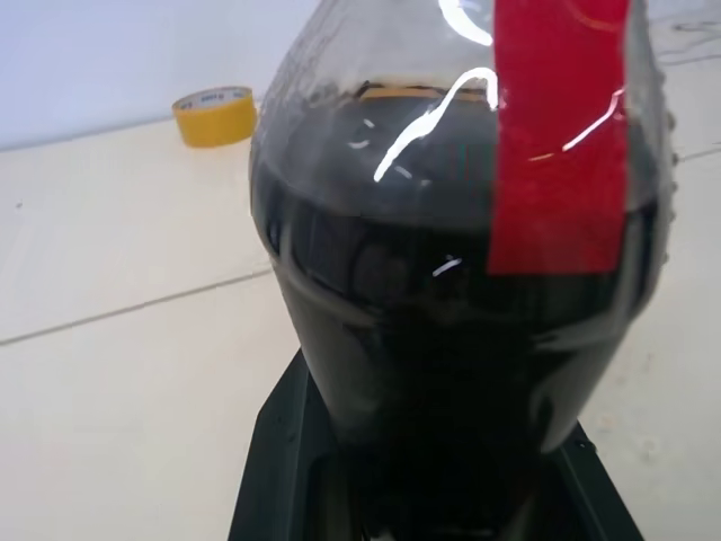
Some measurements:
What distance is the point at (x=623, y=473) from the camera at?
149mm
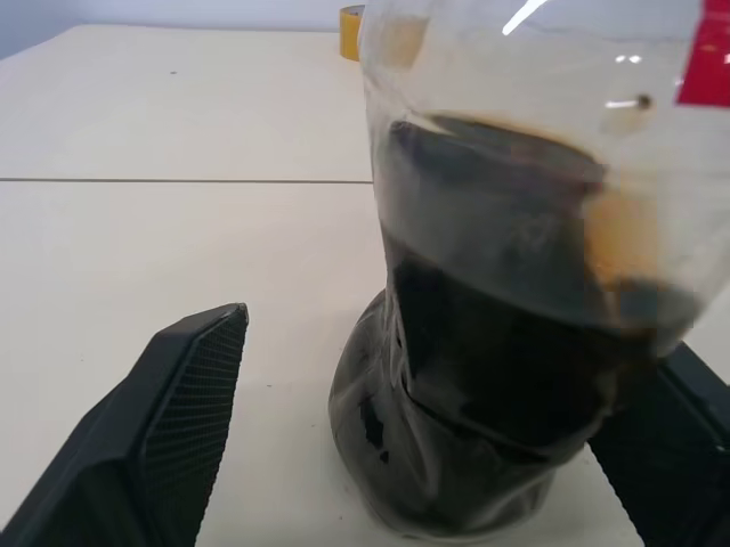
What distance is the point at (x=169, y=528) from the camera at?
62mm
